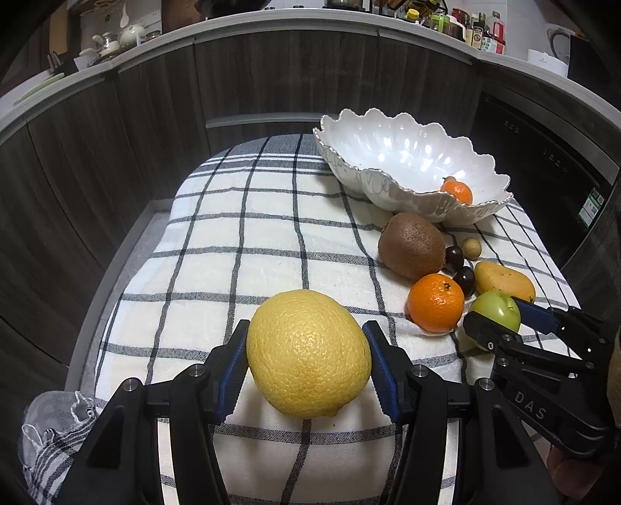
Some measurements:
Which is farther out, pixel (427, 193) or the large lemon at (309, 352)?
Pixel (427, 193) sits farther back.
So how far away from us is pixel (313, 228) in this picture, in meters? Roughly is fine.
It's 0.25 meters away.
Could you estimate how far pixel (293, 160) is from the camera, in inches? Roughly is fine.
I'd estimate 14 inches.
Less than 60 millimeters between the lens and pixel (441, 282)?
no
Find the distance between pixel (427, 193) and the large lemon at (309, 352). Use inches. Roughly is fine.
I'd say 7 inches.
